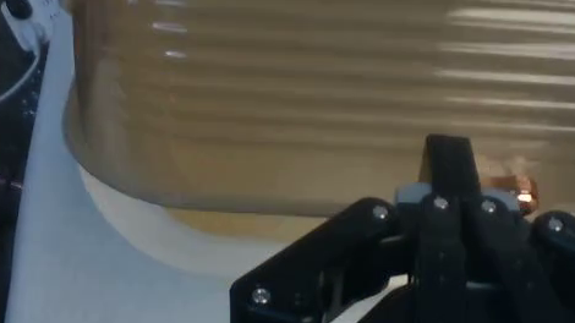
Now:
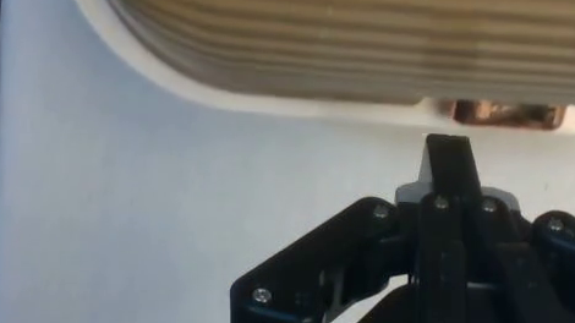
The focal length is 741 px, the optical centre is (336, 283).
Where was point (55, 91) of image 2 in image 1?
[66, 261]
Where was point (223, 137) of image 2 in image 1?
[207, 296]
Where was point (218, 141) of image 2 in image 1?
[203, 299]
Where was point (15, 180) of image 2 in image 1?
out of view
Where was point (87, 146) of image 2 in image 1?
[90, 306]
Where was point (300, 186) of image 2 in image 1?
out of view
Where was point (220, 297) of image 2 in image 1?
out of view
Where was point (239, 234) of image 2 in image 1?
out of view
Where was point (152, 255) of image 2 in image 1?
out of view
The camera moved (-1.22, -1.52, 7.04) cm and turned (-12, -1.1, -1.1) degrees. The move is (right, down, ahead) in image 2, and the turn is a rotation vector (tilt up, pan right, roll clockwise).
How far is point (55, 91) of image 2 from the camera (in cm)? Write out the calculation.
In image 1: (66, 261)
Lens distortion: small
Without the rotation = (66, 261) rotated by (12, 1.1, 1.1) degrees = (76, 98)
Parallax in x = 76 - 55 = 21 px
Pixels from centre = 76 - 336 = -260 px
Depth = (focal length * move right - pixels from centre * move ahead) / parallax = (741 * (-1.22) - (-260) * 7.04) / 21 = (-904.02 - (-1830.4)) / 21 = 926.38 / 21 = 44.1 cm
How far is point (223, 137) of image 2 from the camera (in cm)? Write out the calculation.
In image 1: (207, 296)
Lens distortion: small
Without the rotation = (207, 296) rotated by (12, 1.1, 1.1) degrees = (221, 137)
Parallax in x = 221 - 223 = -2 px, too small to triangulate
Depth by eye ≈ 45.5 cm
